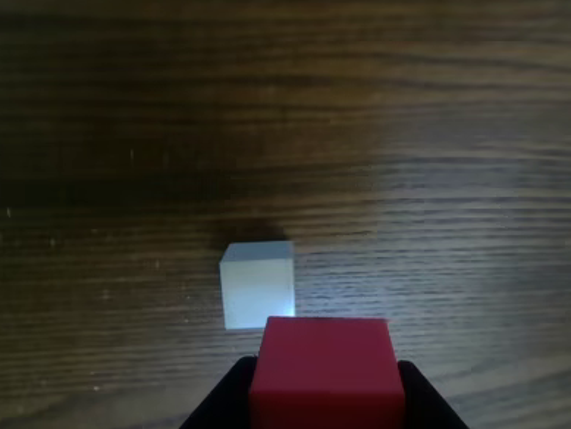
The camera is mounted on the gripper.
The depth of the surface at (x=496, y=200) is 19.1 centimeters.
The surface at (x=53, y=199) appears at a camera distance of 19.3 centimeters.
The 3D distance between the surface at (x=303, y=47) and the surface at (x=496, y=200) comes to 10.0 centimeters.
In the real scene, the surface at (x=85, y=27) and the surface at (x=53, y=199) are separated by 6.7 centimeters, point to point.
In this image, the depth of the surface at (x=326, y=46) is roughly 18.2 centimeters.
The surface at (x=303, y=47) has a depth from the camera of 18.2 centimeters.
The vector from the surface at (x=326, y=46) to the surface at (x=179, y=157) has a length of 7.2 centimeters.
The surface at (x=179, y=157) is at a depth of 19.0 centimeters.
